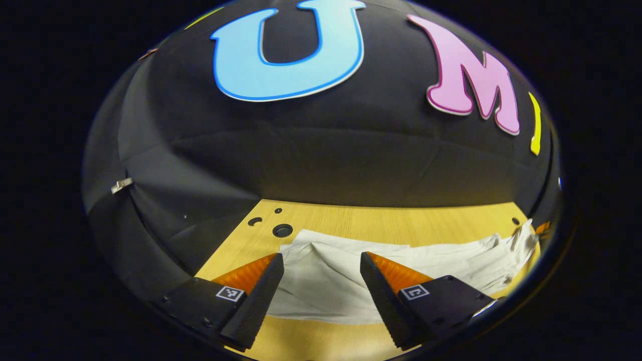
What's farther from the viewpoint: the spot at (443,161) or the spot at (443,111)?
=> The spot at (443,161).
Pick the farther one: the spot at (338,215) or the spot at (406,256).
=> The spot at (338,215).
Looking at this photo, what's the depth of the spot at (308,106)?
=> Approximately 24.6 centimeters.
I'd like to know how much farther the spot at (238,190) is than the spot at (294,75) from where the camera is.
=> Approximately 26.6 centimeters.
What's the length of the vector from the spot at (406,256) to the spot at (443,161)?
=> Approximately 24.3 centimeters.
